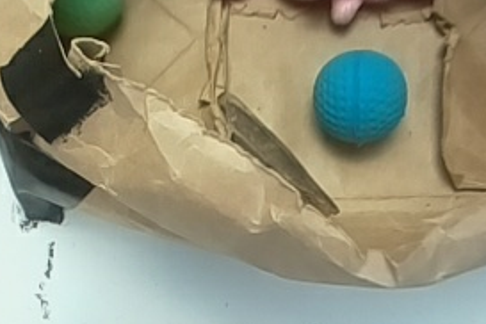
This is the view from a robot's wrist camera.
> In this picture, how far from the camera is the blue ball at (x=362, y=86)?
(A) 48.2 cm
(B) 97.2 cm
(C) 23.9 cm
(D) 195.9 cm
C
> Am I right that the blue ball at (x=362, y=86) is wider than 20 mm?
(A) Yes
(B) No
A
